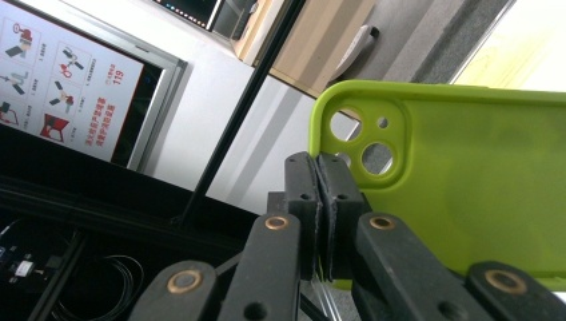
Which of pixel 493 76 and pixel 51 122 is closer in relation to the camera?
pixel 493 76

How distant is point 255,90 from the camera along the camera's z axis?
0.969 meters

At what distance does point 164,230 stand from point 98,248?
0.241 metres

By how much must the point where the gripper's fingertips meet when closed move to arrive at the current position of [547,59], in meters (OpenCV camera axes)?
(0.249, -0.106, 0.168)

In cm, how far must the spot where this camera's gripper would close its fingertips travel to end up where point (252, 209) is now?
147.8

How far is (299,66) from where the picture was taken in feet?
4.234

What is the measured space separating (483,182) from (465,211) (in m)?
0.013

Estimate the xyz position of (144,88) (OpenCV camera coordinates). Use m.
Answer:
(-0.554, -0.284, 1.147)

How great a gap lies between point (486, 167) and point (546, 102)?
0.028 m

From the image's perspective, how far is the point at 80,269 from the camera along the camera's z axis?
3.322 ft

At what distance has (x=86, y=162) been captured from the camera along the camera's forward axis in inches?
41.35

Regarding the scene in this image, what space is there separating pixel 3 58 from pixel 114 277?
0.863 metres

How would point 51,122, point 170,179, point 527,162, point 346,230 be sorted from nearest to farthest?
point 346,230
point 527,162
point 51,122
point 170,179

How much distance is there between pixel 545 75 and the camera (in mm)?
274

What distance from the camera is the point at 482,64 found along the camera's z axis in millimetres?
358

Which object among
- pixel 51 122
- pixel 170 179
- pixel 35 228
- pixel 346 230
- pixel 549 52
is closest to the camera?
pixel 346 230

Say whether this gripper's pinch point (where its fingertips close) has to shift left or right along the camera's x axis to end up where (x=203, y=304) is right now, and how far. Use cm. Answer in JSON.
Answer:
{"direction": "left", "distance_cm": 2.4}

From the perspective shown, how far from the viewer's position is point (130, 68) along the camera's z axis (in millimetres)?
1101

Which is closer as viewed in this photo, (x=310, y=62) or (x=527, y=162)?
(x=527, y=162)

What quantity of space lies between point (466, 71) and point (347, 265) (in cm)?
39.6

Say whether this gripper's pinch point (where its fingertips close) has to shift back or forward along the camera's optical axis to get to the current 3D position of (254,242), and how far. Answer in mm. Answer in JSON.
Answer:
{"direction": "back", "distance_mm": 49}

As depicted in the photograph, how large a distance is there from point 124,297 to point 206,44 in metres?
1.024

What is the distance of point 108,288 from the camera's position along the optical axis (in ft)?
3.514

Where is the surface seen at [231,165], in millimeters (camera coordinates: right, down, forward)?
(-255, 22, 1415)

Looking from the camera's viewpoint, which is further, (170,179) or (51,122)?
(170,179)

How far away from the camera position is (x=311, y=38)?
124.4cm

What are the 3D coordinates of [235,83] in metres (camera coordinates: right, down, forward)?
(-0.204, -0.324, 1.220)
